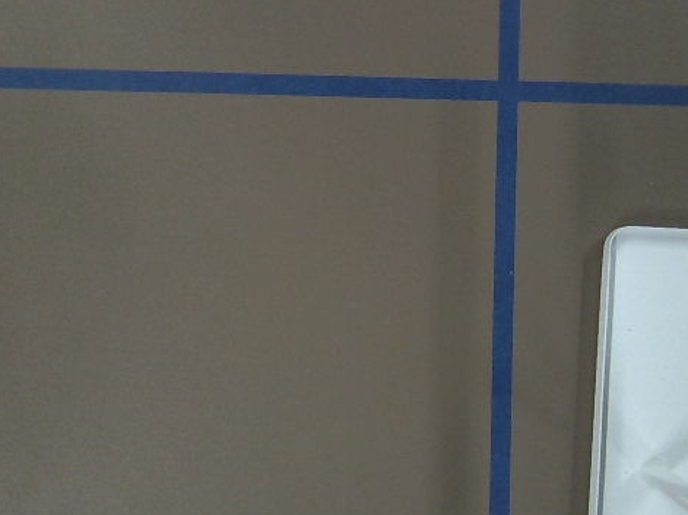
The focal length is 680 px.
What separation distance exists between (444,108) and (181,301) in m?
0.16

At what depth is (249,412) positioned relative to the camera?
1.096 feet

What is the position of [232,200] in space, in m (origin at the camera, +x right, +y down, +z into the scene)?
(-0.053, -0.027, 0.333)

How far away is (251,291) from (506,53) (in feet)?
0.56

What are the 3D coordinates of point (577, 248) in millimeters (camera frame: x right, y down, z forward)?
(115, -4, 327)

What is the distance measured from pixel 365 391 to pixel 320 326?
39mm

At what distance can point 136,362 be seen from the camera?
33.6 centimetres

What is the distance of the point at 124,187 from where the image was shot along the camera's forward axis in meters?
0.34

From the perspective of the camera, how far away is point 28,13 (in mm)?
336

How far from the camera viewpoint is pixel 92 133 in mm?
336

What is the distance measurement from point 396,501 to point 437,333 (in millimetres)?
85

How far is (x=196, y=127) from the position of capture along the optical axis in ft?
1.09

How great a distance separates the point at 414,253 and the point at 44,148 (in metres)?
0.18

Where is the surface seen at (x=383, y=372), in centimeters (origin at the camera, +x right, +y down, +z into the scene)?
(1.9, 5.7, 33.1)

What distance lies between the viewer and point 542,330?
0.33 meters

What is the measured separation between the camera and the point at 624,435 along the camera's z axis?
0.33 m

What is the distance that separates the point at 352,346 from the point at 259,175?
9.5cm

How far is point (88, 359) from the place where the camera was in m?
0.34
